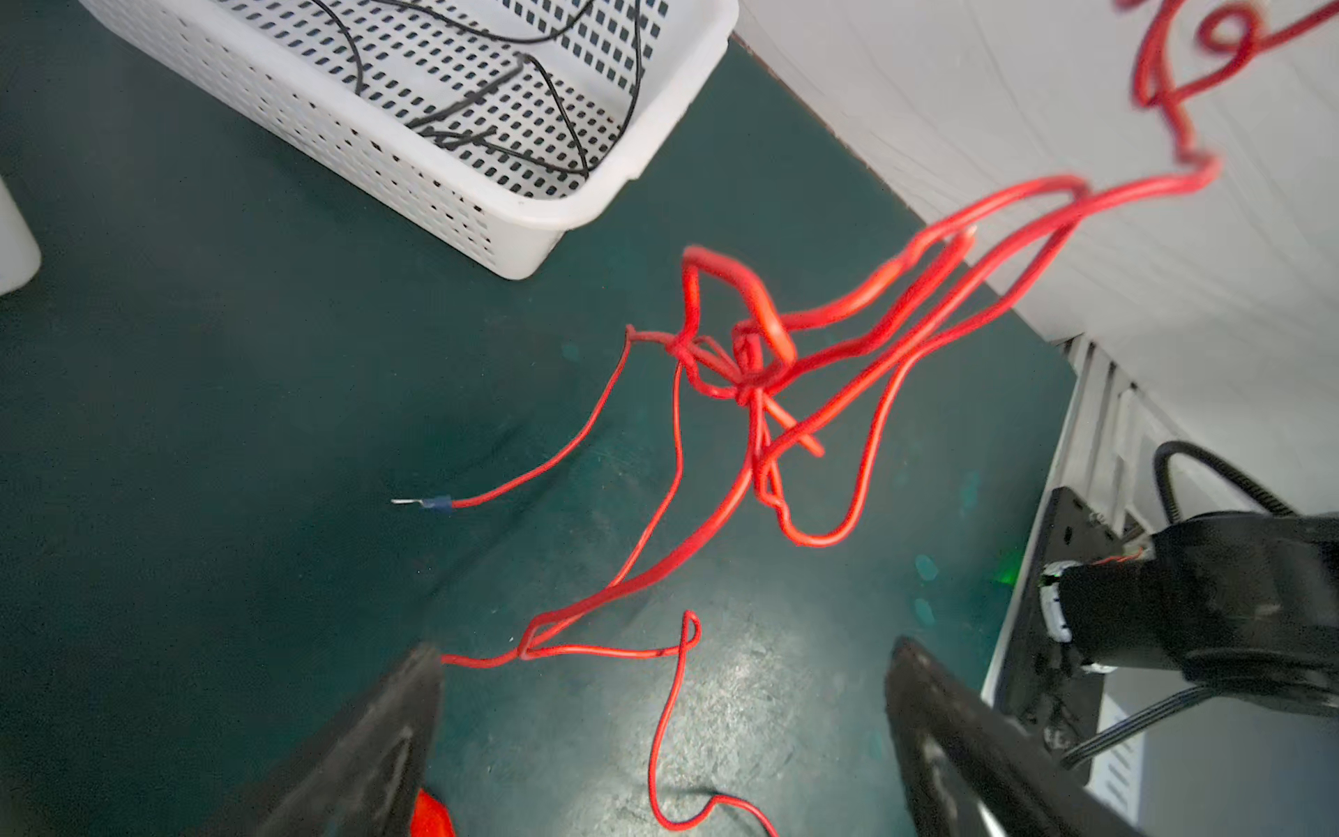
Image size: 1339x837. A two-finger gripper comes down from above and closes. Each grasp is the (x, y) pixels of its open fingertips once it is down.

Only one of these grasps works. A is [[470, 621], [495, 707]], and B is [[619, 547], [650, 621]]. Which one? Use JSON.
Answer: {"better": "B", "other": "misses"}

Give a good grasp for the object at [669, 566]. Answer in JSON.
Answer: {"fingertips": [[621, 557], [645, 612]]}

